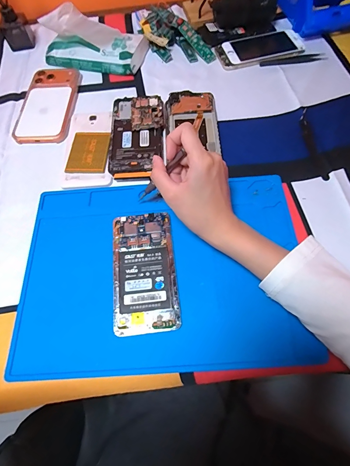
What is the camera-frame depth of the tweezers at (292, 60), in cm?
48.6
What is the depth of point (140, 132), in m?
0.406
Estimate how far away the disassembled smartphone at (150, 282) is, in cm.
32.3
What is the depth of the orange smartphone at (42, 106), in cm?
46.0
